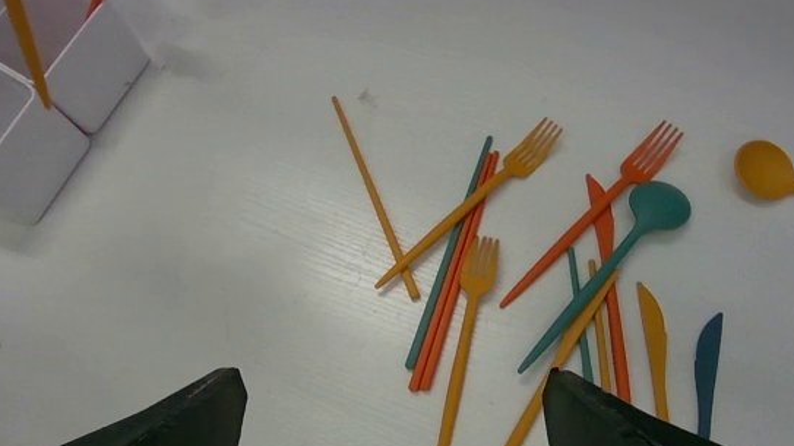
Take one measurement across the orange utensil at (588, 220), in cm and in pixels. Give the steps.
Actual size ≈ 17.6 cm
Edge pixels: (514, 300), (676, 128)
Size in pixels = √((676 − 514)² + (300 − 128)²) = 236 px
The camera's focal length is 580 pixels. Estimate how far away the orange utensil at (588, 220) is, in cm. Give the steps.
Distance from the camera = focal length × actual size / size in pixels = 580 × 17.6 / 236 = 43.3 cm
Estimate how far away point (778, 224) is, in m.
0.384
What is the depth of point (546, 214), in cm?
41.3
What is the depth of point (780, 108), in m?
0.409
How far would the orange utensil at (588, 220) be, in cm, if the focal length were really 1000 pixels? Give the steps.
Distance from the camera = focal length × actual size / size in pixels = 1000 × 17.6 / 236 = 74.6 cm
